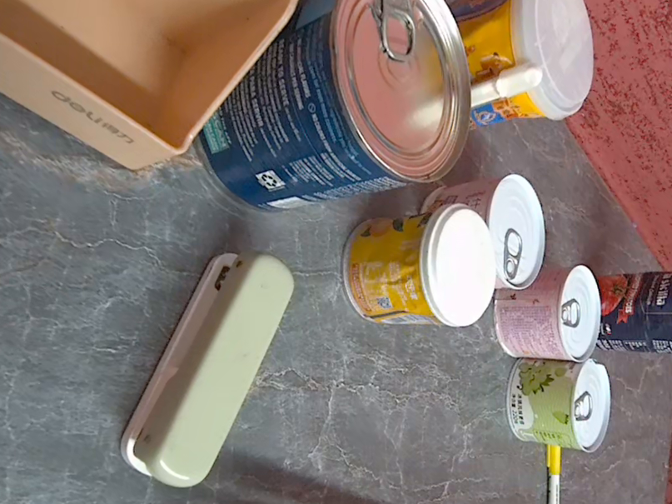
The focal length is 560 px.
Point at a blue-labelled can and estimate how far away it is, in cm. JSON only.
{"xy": [344, 117], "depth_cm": 21.1}
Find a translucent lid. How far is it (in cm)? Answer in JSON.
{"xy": [549, 6], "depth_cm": 25.8}
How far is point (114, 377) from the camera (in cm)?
25.2
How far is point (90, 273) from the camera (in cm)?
24.5
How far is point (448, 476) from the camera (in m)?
0.432
